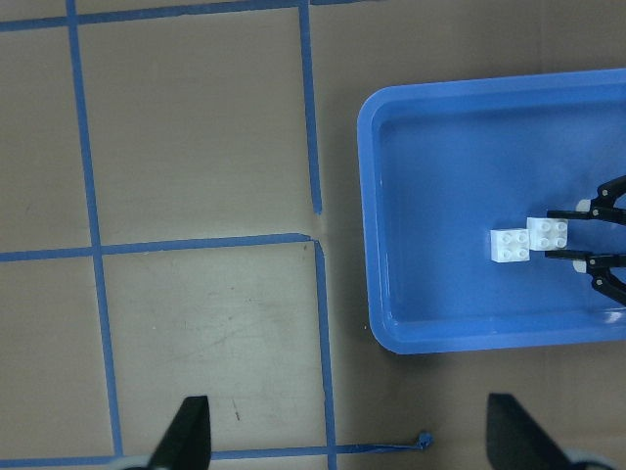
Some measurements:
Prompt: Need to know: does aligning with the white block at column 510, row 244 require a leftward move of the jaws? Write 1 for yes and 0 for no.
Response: 0

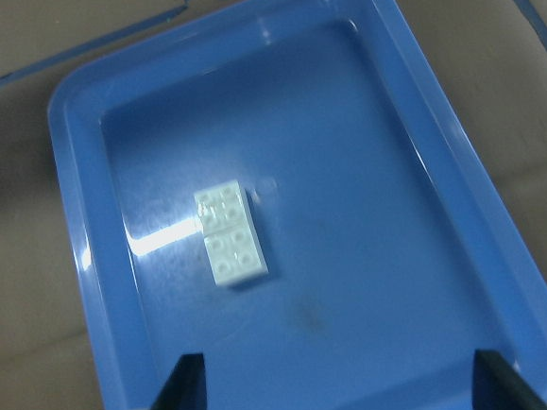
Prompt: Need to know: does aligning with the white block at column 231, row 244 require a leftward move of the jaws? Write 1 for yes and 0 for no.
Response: 1

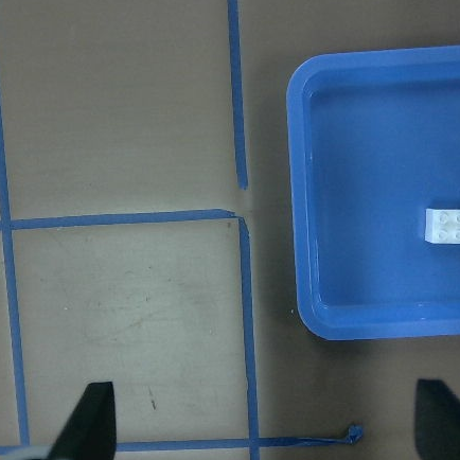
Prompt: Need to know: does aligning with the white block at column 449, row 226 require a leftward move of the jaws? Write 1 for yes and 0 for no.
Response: 0

